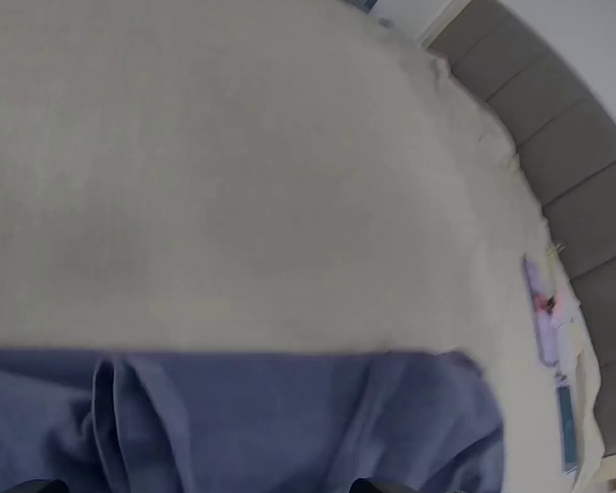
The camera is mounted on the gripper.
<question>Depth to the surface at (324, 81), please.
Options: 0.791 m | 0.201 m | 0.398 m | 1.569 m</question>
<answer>0.398 m</answer>
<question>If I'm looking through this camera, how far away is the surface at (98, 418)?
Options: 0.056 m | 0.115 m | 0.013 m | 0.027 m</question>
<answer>0.115 m</answer>
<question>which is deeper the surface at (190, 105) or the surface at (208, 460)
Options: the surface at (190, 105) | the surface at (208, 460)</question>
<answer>the surface at (190, 105)</answer>
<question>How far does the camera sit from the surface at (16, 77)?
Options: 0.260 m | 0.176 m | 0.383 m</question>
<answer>0.176 m</answer>
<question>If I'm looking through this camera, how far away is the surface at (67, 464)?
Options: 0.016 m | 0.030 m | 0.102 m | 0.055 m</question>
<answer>0.102 m</answer>
